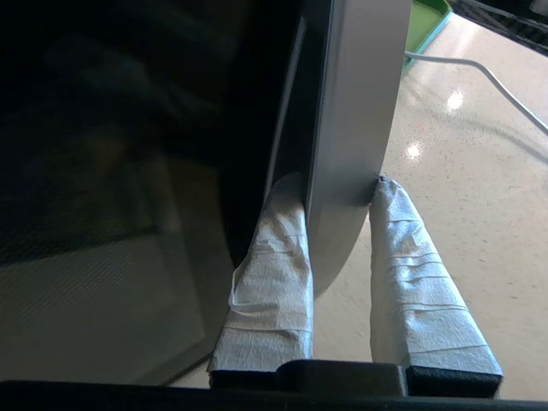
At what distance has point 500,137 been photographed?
1.599ft

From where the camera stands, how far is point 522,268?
360mm

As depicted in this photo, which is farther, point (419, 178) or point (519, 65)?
point (519, 65)

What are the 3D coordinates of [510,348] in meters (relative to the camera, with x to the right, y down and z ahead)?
(0.207, 0.125, 0.304)

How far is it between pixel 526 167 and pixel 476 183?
8.6 cm

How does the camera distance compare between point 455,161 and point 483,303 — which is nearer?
point 483,303

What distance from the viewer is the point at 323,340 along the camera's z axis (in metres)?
0.298

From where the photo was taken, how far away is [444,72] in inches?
22.92

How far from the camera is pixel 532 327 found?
12.53 inches

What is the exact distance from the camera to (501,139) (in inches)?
19.12

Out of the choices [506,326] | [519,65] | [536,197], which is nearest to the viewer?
[506,326]

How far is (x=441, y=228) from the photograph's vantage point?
15.18 inches

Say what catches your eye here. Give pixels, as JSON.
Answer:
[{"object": "white cable", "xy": [522, 107]}]

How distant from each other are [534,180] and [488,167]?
0.190 ft

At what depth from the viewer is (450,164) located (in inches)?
17.71

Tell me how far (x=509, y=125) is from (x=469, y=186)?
15.7cm

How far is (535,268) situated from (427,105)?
0.897 feet

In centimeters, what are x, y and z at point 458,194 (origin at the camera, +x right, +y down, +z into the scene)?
(21.8, -1.3, 41.8)
